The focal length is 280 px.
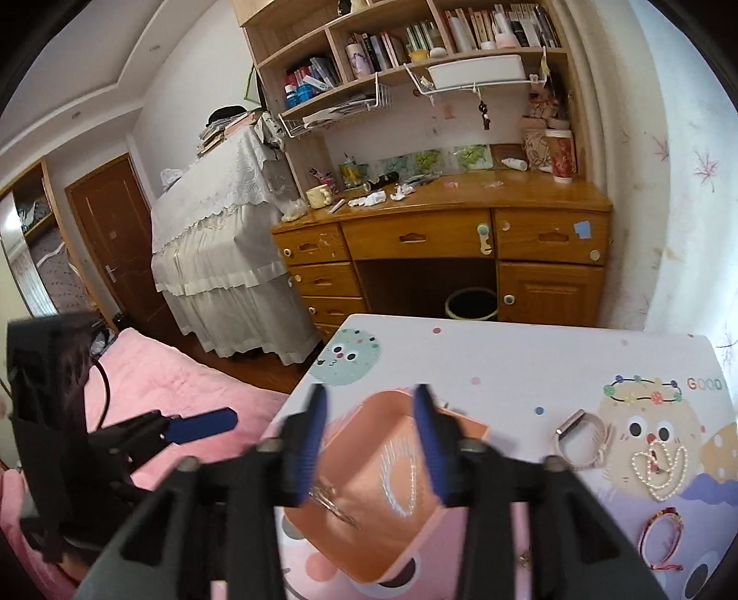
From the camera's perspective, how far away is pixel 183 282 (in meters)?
1.481

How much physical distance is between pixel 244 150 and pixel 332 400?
1.169 meters

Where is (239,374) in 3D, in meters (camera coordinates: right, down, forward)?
(-0.784, 0.338, 1.541)

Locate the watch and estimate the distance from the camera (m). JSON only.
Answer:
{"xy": [582, 438], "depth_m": 0.211}

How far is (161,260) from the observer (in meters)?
1.632

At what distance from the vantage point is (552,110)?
64.4 centimetres

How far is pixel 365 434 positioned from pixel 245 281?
108.8 cm

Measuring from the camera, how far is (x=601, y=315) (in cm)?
65.5

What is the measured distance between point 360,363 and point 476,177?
82.2cm

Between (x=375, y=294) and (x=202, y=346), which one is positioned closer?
(x=375, y=294)

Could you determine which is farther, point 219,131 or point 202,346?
point 202,346

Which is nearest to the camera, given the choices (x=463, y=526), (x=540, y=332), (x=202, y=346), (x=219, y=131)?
(x=463, y=526)

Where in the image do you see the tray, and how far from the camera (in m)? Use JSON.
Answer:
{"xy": [369, 541], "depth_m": 0.203}

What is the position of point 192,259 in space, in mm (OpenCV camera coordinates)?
(-974, -322, 1301)

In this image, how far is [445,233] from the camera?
75.6cm

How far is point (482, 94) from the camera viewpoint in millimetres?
796

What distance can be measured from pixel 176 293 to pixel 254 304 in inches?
34.36

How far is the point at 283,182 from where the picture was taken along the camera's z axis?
45.03 inches

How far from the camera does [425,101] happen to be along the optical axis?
0.923 m
